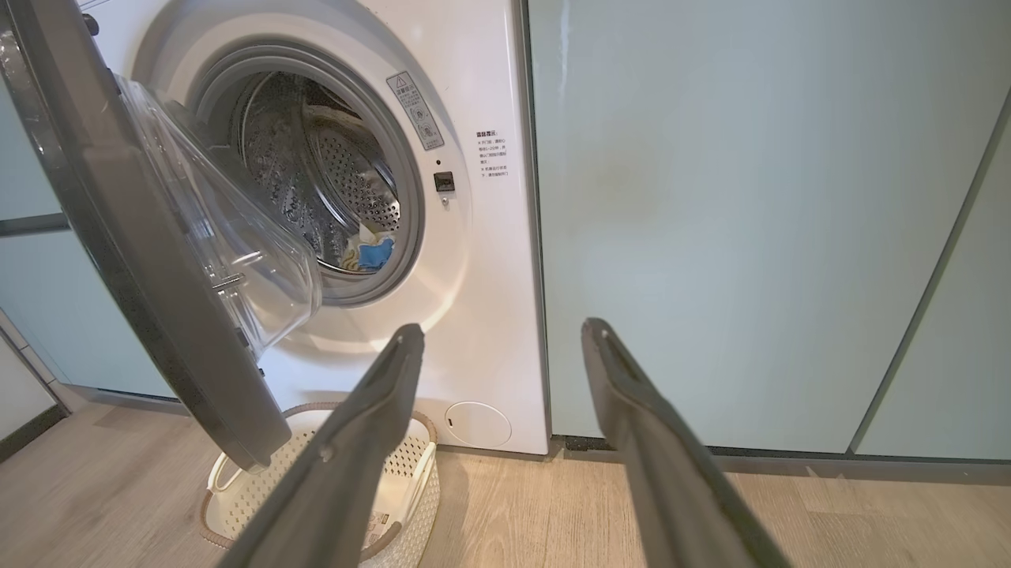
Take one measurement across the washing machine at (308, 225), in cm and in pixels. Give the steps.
Physical size ~ 34.7 cm
Edge pixels: (79, 237), (535, 214)
Apparent size = sqrt((535 - 79)**2 + (237 - 214)**2) = 457 px
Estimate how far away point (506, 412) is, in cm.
58.6
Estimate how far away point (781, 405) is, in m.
0.490
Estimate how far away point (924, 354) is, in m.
0.423
